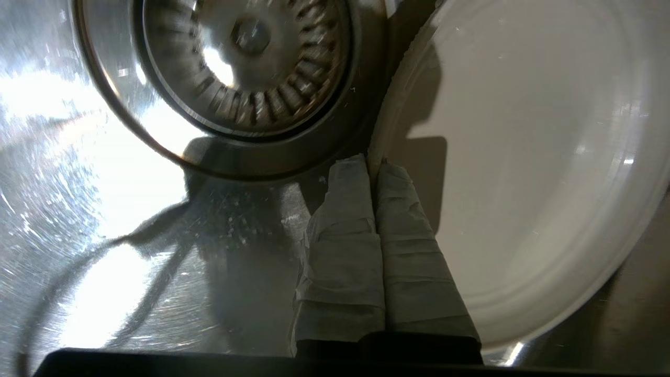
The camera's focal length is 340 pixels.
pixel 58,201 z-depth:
16.1cm
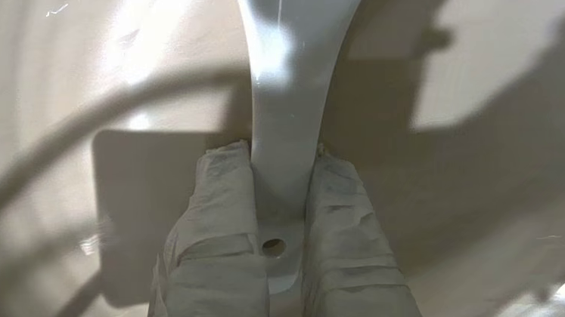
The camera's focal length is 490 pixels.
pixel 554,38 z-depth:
13.6cm
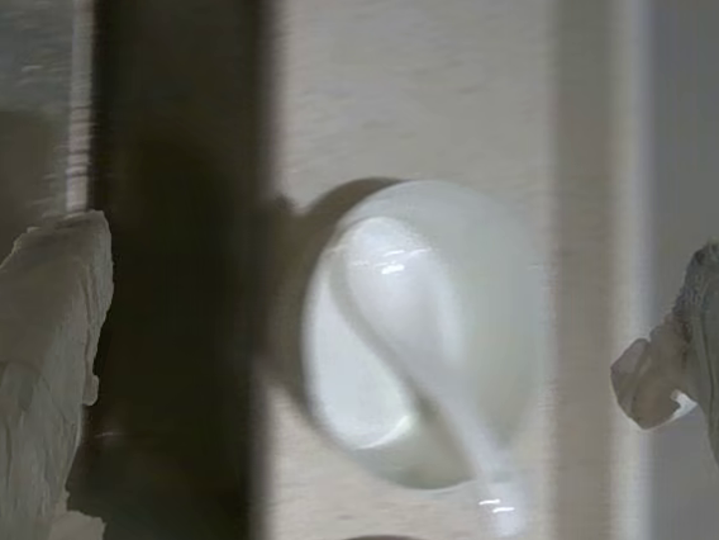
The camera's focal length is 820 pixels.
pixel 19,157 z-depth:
47.8cm
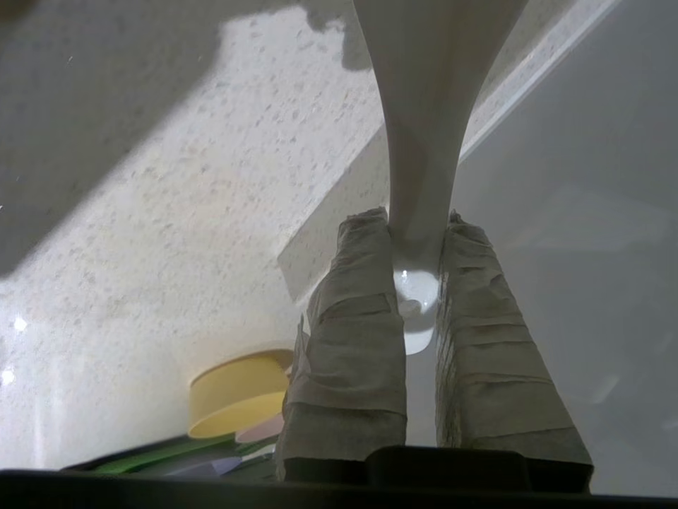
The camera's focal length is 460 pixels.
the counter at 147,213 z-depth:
24.7cm
